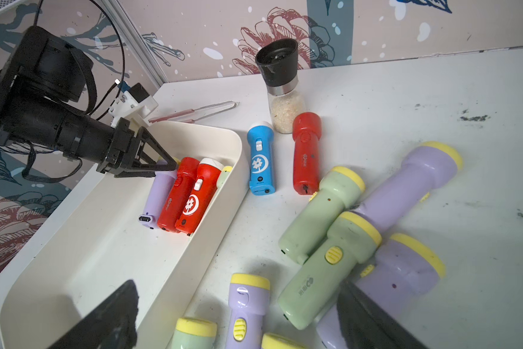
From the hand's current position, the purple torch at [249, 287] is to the right.
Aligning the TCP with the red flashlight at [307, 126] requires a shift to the right.
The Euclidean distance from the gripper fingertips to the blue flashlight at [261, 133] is 0.270 meters.
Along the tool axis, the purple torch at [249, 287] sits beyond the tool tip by 0.076 meters.
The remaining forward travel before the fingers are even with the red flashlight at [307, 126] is 0.244 meters.
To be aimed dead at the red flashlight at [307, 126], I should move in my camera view up.
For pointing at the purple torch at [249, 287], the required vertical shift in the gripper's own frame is down.
